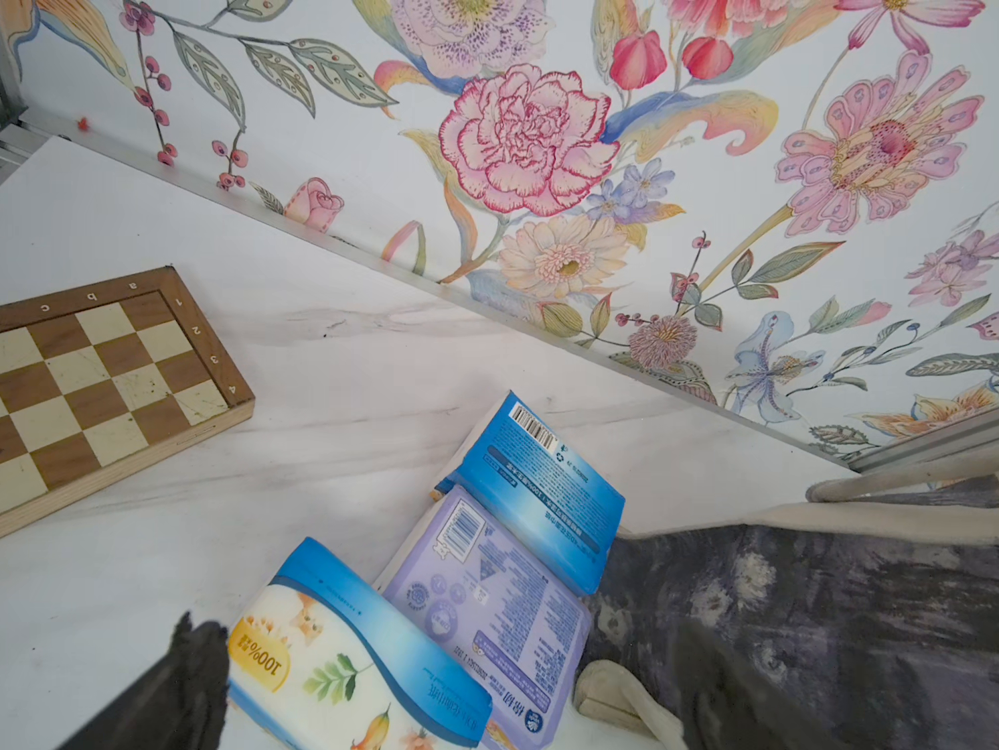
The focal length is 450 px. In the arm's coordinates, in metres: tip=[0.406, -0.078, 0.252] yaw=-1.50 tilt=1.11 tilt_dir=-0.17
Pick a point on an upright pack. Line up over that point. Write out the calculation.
Upright pack: at (358, 682)
Where the gripper would land: (314, 684)
Offset right in the picture ~ 0.021 m
Offset up in the picture ~ 0.002 m
Picture right, in the arm's axes = (cos(yaw), sin(yaw)) = (cos(-1.50), sin(-1.50)) = (0.071, -0.997)
Picture up, in the arm's axes = (-sin(yaw), cos(yaw)) = (0.997, 0.071)
Move = offset right * picture right + offset up * picture up = 0.021 * (0.071, -0.997) + 0.002 * (0.997, 0.071) = (0.003, -0.021) m
Target = tip + move = (0.406, -0.078) + (0.003, -0.021) = (0.409, -0.099) m
Length of the move = sqrt(0.003**2 + (-0.021)**2) = 0.021 m
Lined up already (within 0.02 m)? 0.021 >= 0.02, so no
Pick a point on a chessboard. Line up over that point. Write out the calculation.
Chessboard: at (10, 417)
Where the gripper would land: (314, 684)
Offset right in the picture ~ -0.177 m
Offset up in the picture ~ 0.120 m
Picture right, in the arm's axes = (cos(yaw), sin(yaw)) = (cos(-1.50), sin(-1.50)) = (0.071, -0.997)
Picture up, in the arm's axes = (-sin(yaw), cos(yaw)) = (0.997, 0.071)
Move = offset right * picture right + offset up * picture up = -0.177 * (0.071, -0.997) + 0.120 * (0.997, 0.071) = (0.107, 0.185) m
Target = tip + move = (0.406, -0.078) + (0.107, 0.185) = (0.513, 0.107) m
Length of the move = sqrt(0.107**2 + 0.185**2) = 0.214 m
Lined up already (within 0.02 m)? 0.214 >= 0.02, so no
